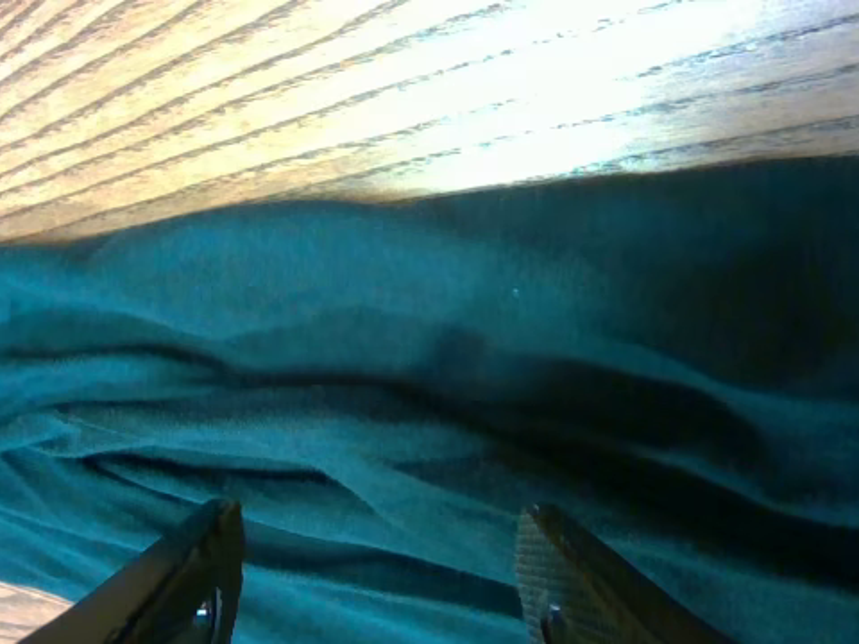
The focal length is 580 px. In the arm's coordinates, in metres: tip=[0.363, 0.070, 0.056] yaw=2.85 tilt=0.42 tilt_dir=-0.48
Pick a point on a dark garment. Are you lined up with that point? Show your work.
Dark garment: at (643, 349)
Spot straight below the gripper: (475, 382)
Offset right in the picture: about 0.037 m
Offset up in the picture: about 0.017 m
Picture right, in the arm's axes = (cos(yaw), sin(yaw)) = (cos(2.85), sin(2.85)) = (-0.958, 0.287)
Picture up, in the arm's axes = (-sin(yaw), cos(yaw)) = (-0.287, -0.958)
Move = offset right * picture right + offset up * picture up = 0.037 * (-0.958, 0.287) + 0.017 * (-0.287, -0.958) = (-0.040, -0.006) m
Target = tip + move = (0.363, 0.070) + (-0.040, -0.006) = (0.323, 0.064) m
Distance to move = sqrt((-0.040)^2 + (-0.006)^2) = 0.040 m
Lined up (within 0.02 m)? 0.040 >= 0.02, so no
